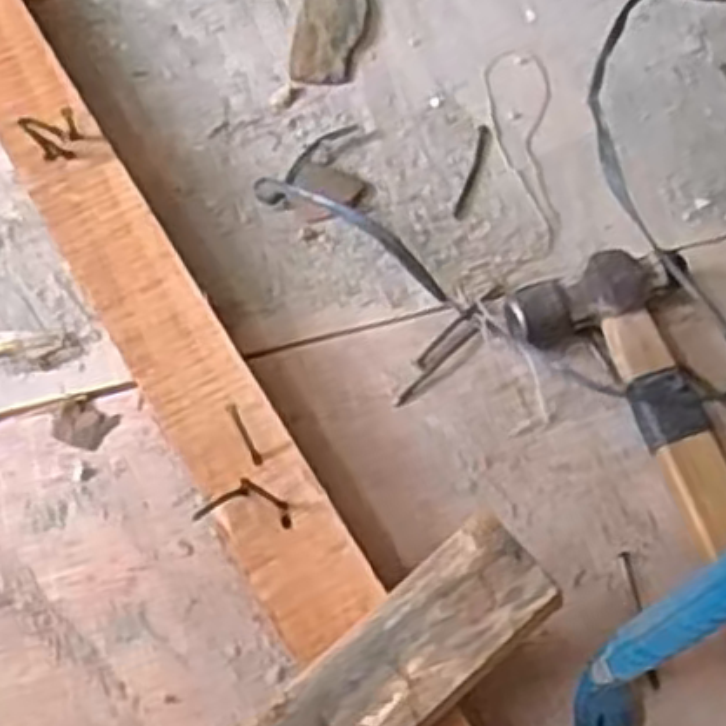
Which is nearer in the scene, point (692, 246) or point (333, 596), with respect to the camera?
point (333, 596)

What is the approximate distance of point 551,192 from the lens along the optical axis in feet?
2.336

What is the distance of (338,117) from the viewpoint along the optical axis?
29.35 inches

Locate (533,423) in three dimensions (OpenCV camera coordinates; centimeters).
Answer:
(10.0, 3.6, 64.1)

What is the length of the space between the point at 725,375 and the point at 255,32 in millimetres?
398

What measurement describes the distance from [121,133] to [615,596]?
435 millimetres

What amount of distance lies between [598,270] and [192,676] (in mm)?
326

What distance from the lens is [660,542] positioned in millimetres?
602

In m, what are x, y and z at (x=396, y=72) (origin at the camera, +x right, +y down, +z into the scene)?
(0.023, -0.198, 0.762)

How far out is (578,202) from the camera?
2.310 feet

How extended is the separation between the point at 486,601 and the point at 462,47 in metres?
0.421

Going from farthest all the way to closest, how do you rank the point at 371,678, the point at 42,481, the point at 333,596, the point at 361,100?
the point at 361,100 → the point at 42,481 → the point at 333,596 → the point at 371,678

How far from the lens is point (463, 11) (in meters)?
0.784

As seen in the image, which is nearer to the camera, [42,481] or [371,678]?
[371,678]

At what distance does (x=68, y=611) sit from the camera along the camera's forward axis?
0.594 meters

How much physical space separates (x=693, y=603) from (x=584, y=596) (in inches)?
6.27

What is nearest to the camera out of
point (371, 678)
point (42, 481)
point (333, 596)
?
point (371, 678)

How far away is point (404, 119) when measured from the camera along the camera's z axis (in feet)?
2.441

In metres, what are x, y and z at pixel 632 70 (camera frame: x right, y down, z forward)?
(0.182, -0.197, 0.753)

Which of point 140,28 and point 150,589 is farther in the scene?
point 140,28

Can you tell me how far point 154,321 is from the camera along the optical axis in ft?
2.074

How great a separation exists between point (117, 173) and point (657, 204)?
34.0 centimetres

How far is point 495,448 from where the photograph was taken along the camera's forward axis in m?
0.636
